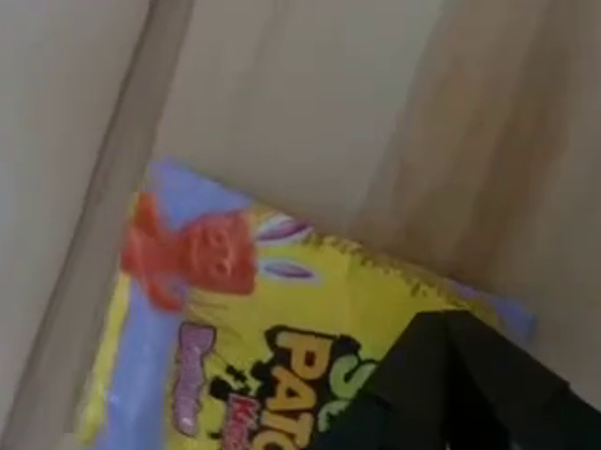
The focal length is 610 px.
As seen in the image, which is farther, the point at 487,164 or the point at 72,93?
the point at 72,93

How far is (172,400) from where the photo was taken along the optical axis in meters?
0.125

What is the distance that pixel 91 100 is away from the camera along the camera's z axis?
128mm

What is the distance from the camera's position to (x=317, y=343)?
11.1 centimetres

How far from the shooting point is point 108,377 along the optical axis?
13.4 centimetres

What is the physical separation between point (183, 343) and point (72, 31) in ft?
0.213

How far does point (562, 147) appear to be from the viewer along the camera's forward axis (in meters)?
0.097

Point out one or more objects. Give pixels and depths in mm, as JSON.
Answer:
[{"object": "yellow candy packet", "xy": [225, 360], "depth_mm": 119}]

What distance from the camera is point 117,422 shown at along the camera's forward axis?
0.133 metres

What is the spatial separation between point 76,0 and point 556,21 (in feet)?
0.296

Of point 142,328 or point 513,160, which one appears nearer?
point 513,160

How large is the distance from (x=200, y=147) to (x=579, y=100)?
6.9 cm

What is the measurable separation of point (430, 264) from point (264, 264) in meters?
0.030

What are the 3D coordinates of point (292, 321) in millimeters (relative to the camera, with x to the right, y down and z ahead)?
(-1, 18, 113)

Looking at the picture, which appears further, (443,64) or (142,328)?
(142,328)

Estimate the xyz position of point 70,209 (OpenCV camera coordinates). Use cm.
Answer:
(-4.7, -0.3, 13.4)

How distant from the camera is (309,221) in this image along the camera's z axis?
115 mm

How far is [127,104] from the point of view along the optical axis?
0.410 feet
